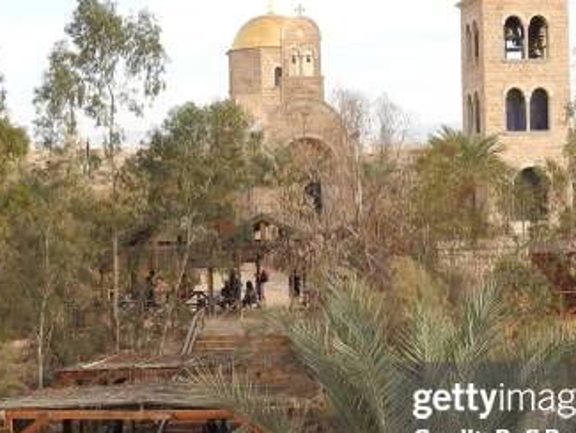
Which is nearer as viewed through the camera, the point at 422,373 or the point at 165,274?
the point at 422,373

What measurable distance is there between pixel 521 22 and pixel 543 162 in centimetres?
438

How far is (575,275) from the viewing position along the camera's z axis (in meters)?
32.6

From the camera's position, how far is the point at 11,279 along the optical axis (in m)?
31.4

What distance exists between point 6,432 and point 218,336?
1047 centimetres

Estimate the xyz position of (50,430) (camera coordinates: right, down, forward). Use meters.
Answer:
(-4.57, 4.11, 30.02)

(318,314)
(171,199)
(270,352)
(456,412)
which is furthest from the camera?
(171,199)

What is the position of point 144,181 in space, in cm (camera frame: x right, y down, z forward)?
(-312, -75, 3413)

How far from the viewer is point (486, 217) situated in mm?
36729

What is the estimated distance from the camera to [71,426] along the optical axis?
26.8 metres

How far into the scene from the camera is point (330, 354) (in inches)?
470

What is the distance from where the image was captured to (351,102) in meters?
35.8

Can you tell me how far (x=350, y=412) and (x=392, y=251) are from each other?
19203mm

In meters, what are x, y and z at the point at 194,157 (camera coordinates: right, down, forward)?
(-2.02, -1.27, 33.68)

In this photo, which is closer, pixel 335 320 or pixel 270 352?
pixel 335 320

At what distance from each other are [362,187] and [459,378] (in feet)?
68.7

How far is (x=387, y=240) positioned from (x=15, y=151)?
7460mm

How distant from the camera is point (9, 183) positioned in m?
30.2

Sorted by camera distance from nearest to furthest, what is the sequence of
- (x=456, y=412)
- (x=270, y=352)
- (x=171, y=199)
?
(x=456, y=412) < (x=270, y=352) < (x=171, y=199)

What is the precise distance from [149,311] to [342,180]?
561cm

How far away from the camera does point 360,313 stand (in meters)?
11.9

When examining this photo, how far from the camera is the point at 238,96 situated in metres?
56.1

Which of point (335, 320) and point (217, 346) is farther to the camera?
point (217, 346)
